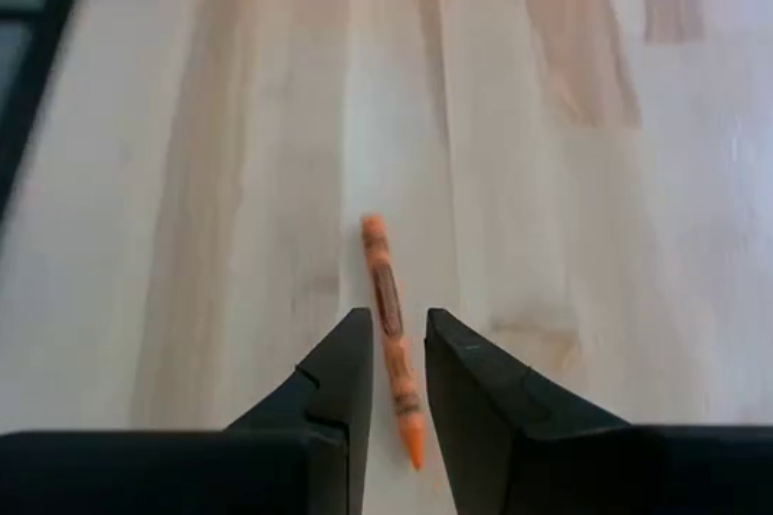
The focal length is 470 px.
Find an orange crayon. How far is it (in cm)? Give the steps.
Location: (396, 344)
Opposite edges: (370, 214), (420, 467)
Apparent size = √((420 - 370)² + (467 - 214)²) = 258 px
Physical size ≈ 9.5 cm
Distance = focal length · physical size / apparent size = 470 · 9.5 / 258 = 17.3 cm
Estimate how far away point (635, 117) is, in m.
0.209
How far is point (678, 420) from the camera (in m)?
0.161
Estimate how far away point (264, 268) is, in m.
0.185
